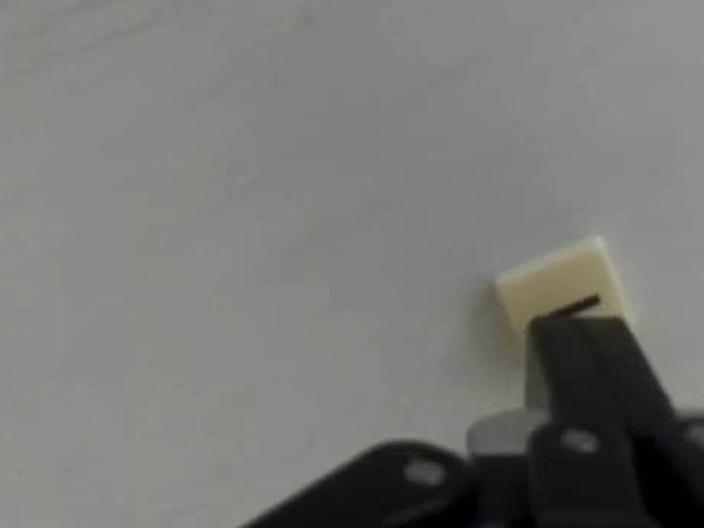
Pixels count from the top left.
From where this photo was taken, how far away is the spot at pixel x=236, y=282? 17.5 centimetres
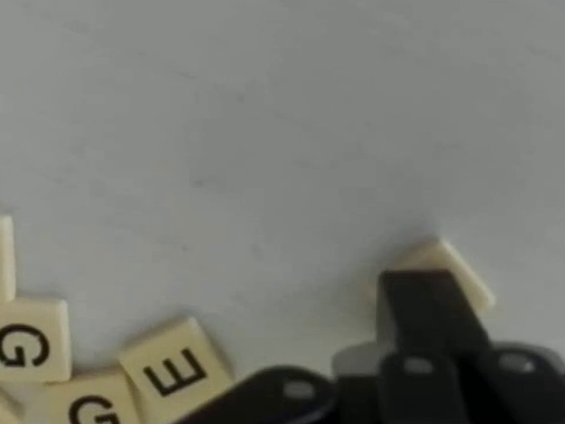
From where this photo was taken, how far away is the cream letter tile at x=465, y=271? 17.2 centimetres
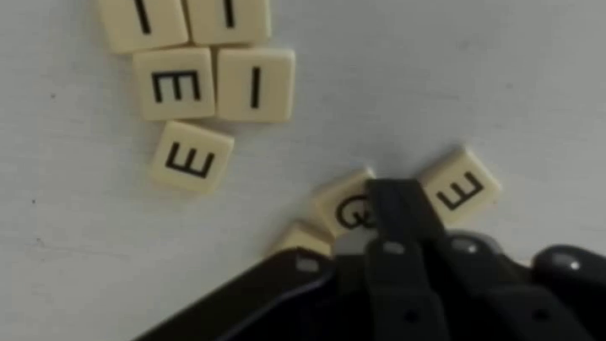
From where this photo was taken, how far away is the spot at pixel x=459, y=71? 15.7 centimetres
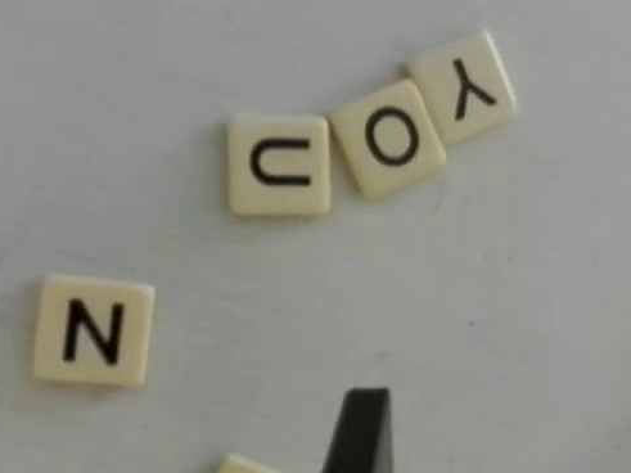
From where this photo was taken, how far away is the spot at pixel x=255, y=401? 18.6 centimetres
